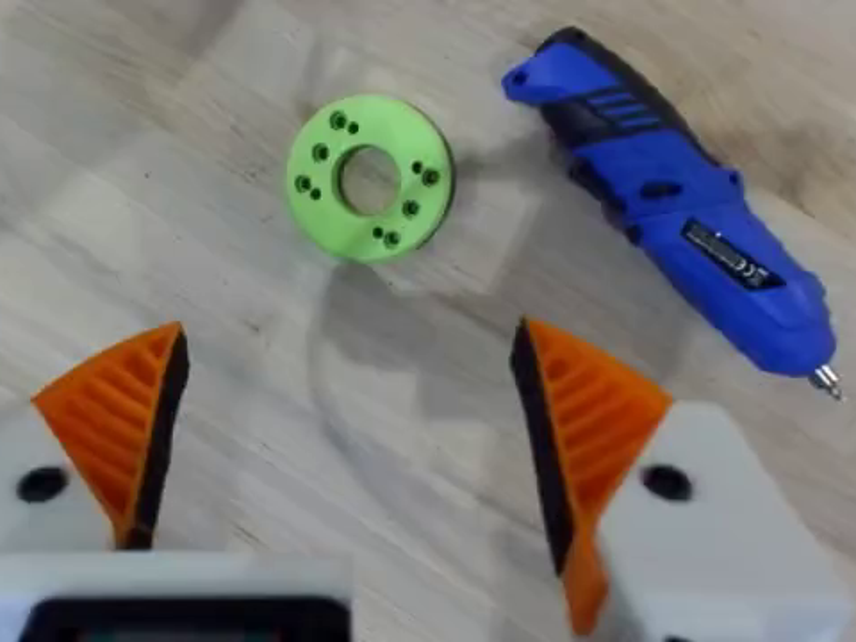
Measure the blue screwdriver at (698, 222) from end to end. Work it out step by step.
True span ≈ 20.4 cm
Edge pixels: (537, 50), (831, 364)
Span in the image = √((831 - 537)² + (364 - 50)²) = 430 px
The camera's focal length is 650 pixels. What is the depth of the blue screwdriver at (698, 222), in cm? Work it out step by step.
Depth = focal length · true span / span in the image = 650 · 20.4 / 430 = 30.8 cm
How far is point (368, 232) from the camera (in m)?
0.354
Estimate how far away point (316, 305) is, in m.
0.390
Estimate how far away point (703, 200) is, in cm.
30.2
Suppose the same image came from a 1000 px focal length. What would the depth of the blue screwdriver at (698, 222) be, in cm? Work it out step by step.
Depth = focal length · true span / span in the image = 1000 · 20.4 / 430 = 47.4 cm
